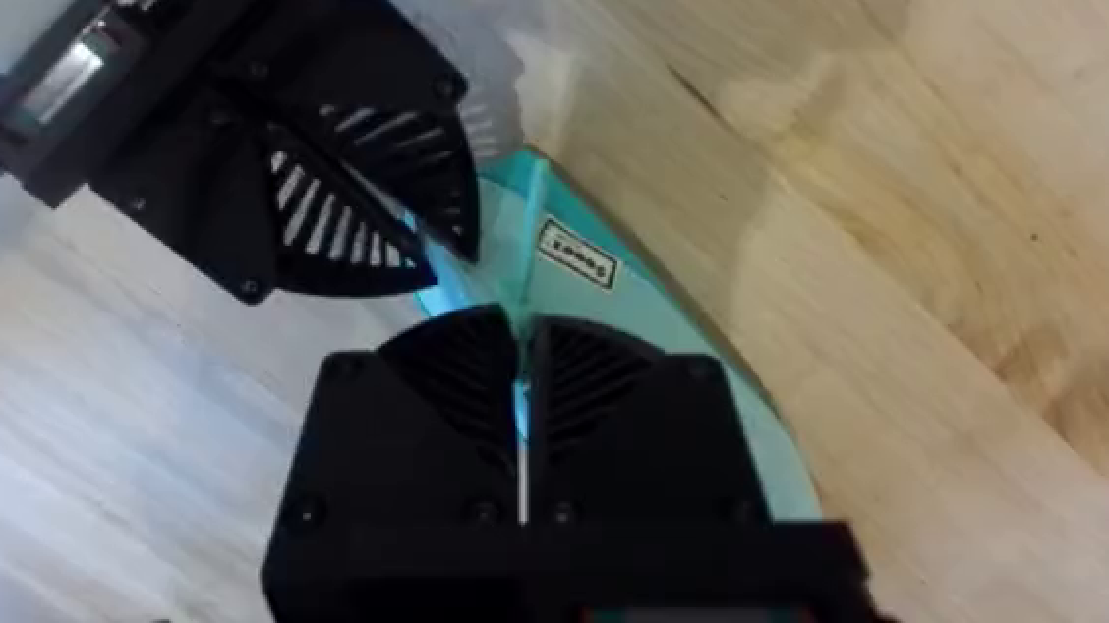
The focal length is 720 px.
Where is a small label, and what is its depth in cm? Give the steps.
Location: (561, 246)
Endpoints: (540, 232), (614, 278)
Span in the image = √((614 - 540)² + (278 - 232)²) = 87 px
Physical span ≈ 3.0 cm
Distance from the camera = focal length × physical span / span in the image = 720 × 3.0 / 87 = 24.8 cm
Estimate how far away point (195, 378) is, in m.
0.335
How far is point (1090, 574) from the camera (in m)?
0.349
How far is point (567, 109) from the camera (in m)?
0.292
